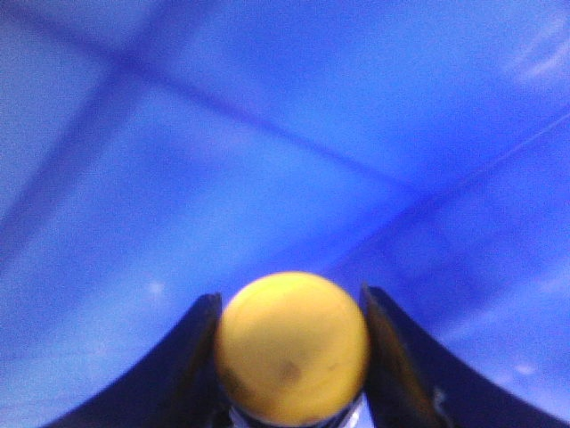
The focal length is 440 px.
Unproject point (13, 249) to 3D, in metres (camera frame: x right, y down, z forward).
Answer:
(-0.069, 0.012, 0.114)

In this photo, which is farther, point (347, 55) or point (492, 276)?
point (492, 276)

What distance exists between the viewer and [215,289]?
0.575ft

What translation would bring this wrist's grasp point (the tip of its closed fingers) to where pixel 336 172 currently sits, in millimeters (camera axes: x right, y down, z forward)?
(13, -41, 16)

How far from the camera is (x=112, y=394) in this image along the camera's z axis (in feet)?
0.235

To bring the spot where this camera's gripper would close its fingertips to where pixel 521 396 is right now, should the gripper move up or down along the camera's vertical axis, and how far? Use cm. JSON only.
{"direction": "down", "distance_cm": 3.1}

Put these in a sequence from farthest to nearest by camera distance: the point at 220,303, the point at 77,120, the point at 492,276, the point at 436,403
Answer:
1. the point at 492,276
2. the point at 220,303
3. the point at 77,120
4. the point at 436,403

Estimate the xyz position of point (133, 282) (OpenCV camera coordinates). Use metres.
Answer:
(-0.051, 0.027, 0.149)

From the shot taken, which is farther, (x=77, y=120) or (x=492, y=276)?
(x=492, y=276)

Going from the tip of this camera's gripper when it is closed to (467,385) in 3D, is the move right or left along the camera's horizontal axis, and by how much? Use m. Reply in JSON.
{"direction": "right", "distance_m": 0.027}

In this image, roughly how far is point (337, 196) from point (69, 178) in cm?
8.1

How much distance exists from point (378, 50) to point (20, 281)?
0.380 feet

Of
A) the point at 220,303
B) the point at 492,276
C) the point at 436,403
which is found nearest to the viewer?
the point at 436,403

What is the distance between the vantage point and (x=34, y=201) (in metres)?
0.103

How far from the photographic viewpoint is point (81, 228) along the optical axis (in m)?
0.116

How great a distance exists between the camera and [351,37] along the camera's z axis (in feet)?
0.302

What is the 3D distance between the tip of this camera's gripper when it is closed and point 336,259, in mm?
76

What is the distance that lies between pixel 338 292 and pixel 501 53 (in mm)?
73

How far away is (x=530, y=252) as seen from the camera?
149 millimetres

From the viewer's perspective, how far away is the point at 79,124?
8.8 cm

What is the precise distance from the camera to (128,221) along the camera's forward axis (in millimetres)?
120

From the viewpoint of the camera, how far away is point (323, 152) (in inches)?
4.82

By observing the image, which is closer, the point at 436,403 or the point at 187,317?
the point at 436,403

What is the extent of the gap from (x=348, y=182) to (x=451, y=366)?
0.073m

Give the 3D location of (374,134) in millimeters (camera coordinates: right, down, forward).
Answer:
(26, -19, 122)

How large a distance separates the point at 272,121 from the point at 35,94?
49mm

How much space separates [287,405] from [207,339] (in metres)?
0.022
